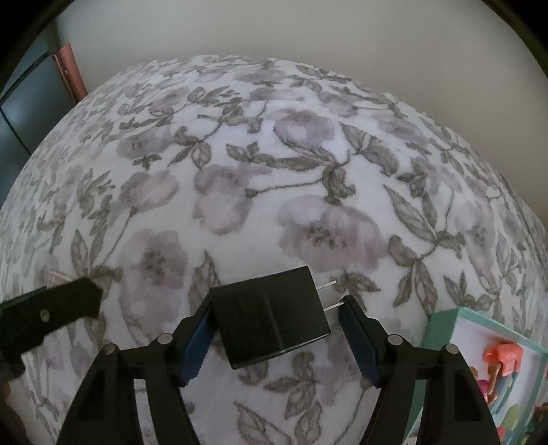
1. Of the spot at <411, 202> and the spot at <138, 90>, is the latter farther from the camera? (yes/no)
Yes.
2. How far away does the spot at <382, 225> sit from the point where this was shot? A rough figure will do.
14 cm.
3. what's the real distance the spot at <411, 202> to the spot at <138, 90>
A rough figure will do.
47 cm.
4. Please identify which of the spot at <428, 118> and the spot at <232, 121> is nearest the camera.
The spot at <232, 121>.
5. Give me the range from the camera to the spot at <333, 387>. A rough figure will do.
10 cm.
